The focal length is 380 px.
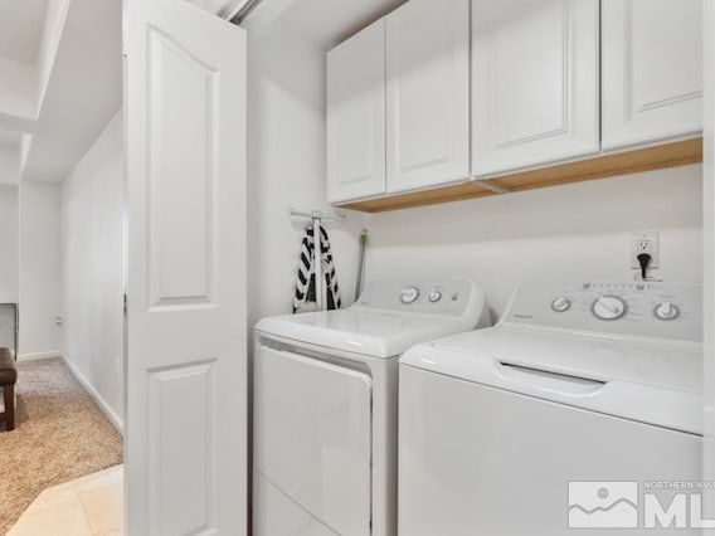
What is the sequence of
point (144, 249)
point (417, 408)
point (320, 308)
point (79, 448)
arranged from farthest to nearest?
point (79, 448) → point (320, 308) → point (144, 249) → point (417, 408)

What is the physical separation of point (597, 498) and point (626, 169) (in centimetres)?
105

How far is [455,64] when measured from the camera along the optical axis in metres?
1.38

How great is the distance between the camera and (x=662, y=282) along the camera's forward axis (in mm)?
1118

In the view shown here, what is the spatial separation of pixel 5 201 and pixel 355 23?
542cm

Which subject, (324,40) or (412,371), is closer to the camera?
(412,371)

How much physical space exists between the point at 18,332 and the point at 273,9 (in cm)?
531

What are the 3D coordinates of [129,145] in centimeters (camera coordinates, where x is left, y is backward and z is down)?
(75, -125, -41)

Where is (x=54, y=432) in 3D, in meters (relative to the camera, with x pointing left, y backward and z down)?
(2.14, -2.69, 1.16)

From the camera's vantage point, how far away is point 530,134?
1.21m

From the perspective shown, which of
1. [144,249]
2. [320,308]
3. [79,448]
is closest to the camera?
[144,249]

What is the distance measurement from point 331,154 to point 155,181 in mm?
843

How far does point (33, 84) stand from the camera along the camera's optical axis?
282 centimetres

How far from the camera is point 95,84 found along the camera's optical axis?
2332 millimetres

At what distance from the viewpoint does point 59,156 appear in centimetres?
374

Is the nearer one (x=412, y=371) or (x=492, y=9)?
(x=412, y=371)

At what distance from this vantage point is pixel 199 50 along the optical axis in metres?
1.40

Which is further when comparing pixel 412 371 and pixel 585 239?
pixel 585 239

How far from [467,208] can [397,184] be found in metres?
0.36

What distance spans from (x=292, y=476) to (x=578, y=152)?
1.43 m

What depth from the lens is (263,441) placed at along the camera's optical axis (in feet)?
4.98

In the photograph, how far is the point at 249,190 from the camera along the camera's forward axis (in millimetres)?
1701

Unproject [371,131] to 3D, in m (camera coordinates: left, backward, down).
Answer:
(-0.07, -1.69, -0.61)
